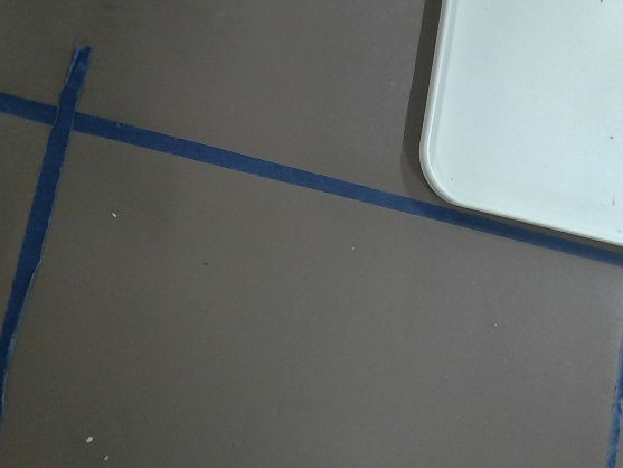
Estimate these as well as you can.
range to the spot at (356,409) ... 12 in.
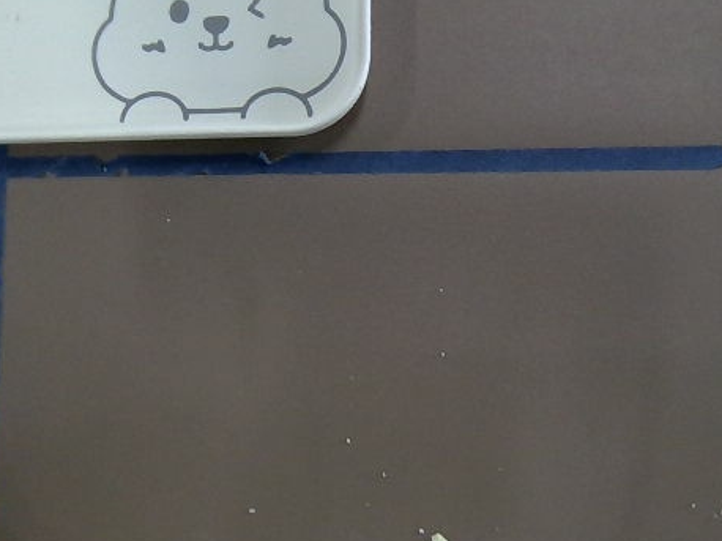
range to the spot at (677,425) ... 11 in.
